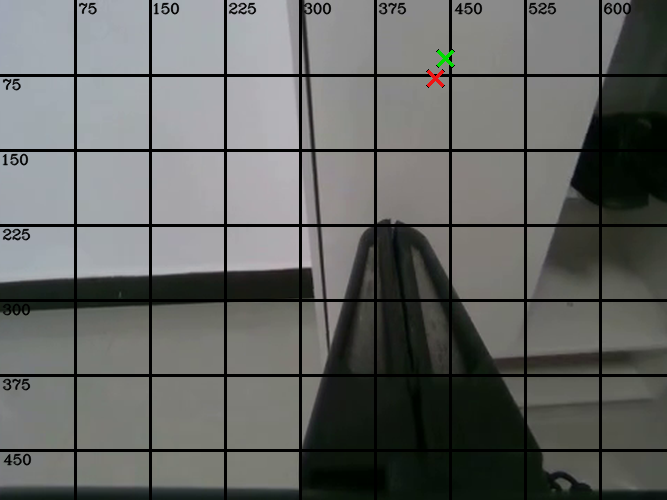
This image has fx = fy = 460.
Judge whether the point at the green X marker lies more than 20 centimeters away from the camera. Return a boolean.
true
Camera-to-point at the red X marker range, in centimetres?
I'd say 33 centimeters.
